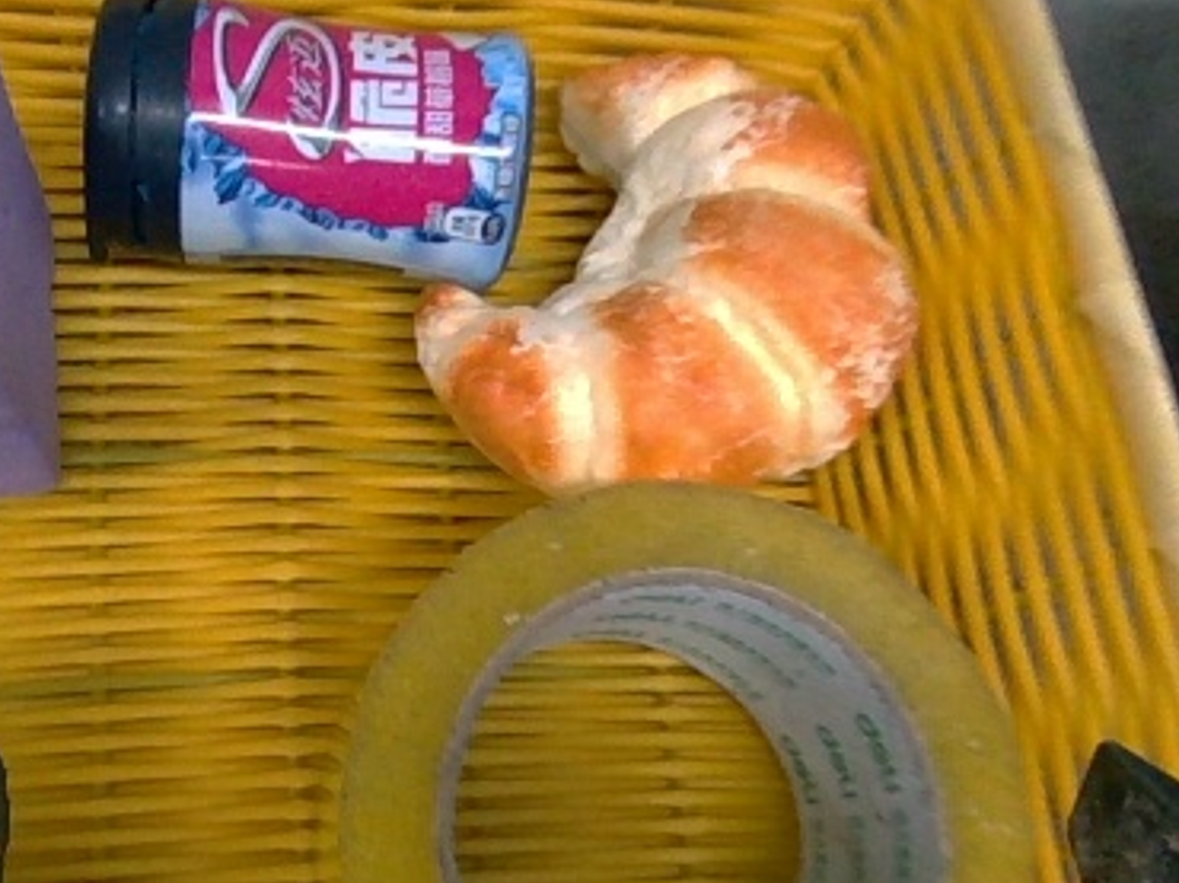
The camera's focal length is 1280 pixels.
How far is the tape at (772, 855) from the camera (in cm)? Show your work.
True size ~ 10.8 cm
Endpoints: (342, 855), (1030, 855)
Apparent size = 1030 - 342 = 688 px
Depth = focal length * true size / apparent size = 1280 * 10.8 / 688 = 20.1 cm
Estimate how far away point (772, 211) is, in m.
0.224
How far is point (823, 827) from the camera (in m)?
0.232
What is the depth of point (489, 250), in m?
0.234
